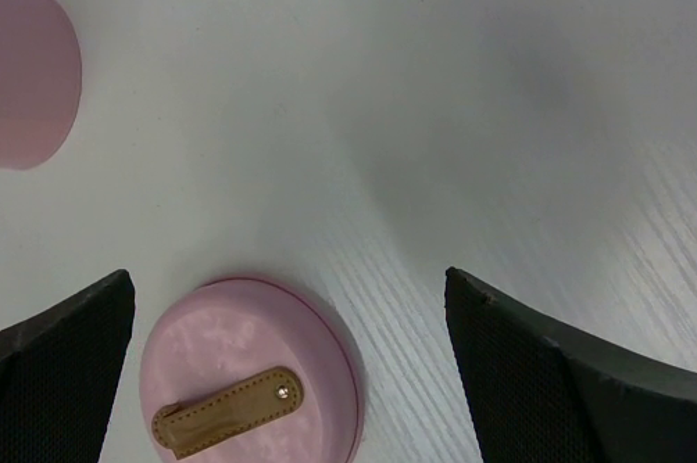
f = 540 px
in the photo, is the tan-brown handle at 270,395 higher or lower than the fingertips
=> lower
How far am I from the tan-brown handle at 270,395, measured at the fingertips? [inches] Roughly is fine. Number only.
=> 4
